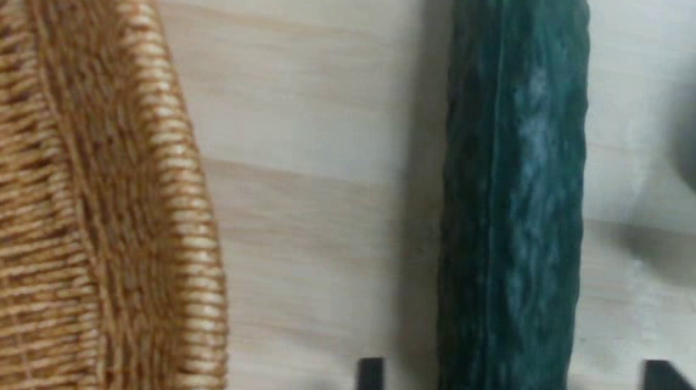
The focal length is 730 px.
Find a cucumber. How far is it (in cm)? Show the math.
Pixel: (520, 44)
Edge pixels: (442, 228), (581, 235)
Size in the image = √((581 − 442)² + (235 − 228)²) = 139 px
Physical size ≈ 3.7 cm
Depth = focal length × physical size / size in the image = 730 × 3.7 / 139 = 19.4 cm
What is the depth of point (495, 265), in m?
0.191
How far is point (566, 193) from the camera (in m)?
0.195
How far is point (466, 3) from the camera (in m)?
0.207
